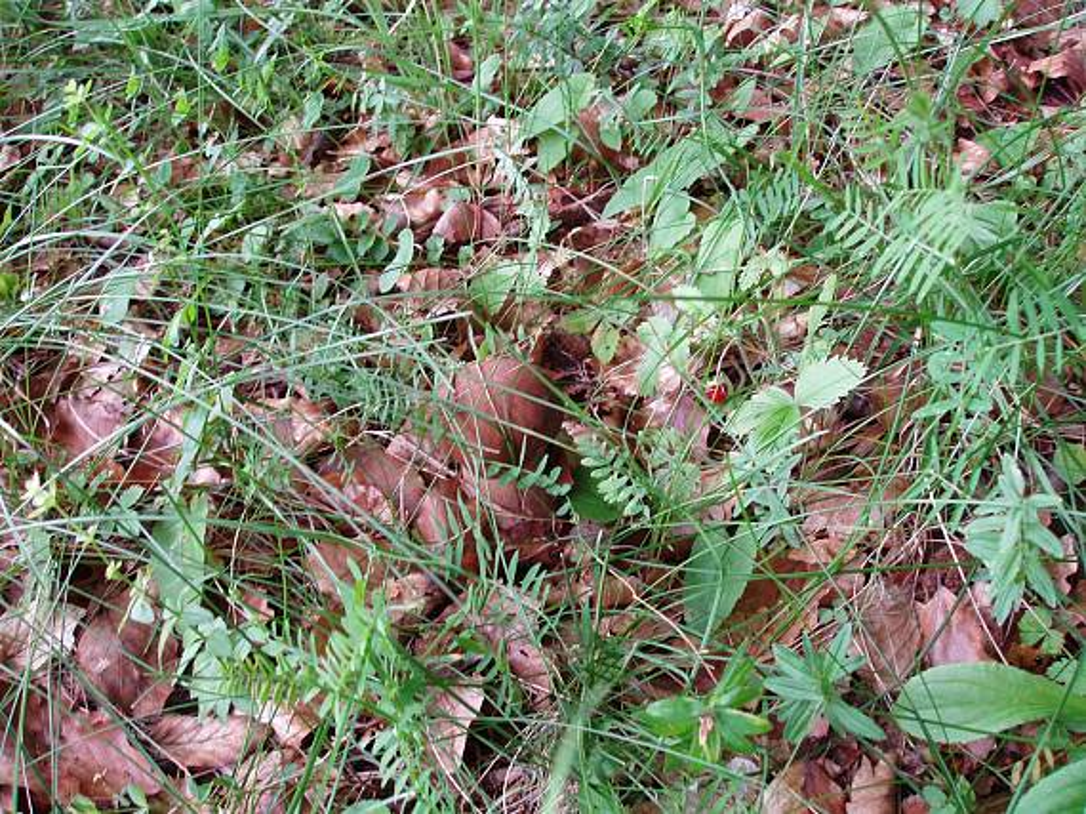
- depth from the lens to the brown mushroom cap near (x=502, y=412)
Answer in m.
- Close to 0.947m.
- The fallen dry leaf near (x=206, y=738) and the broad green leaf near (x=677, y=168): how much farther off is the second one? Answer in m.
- About 0.156m further away.
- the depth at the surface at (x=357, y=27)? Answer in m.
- Depth: 1.204m.
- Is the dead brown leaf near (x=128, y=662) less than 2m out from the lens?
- yep
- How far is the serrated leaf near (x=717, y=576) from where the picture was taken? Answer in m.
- 0.881m or so.
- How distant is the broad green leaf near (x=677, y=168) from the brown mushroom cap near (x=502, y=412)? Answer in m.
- Just about 0.211m.
